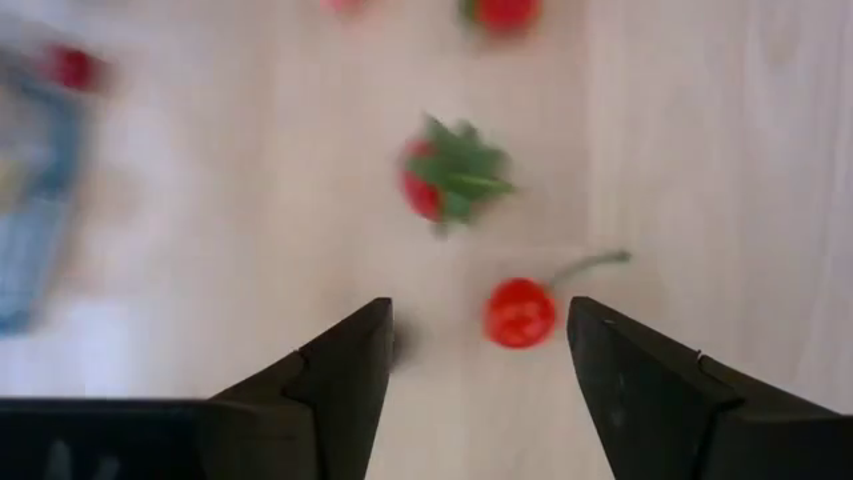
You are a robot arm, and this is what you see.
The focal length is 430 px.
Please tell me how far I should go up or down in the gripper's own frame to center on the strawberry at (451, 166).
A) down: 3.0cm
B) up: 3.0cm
B
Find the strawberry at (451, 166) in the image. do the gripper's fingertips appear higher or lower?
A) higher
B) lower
B
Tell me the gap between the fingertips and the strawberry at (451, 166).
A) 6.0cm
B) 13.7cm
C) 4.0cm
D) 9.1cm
A
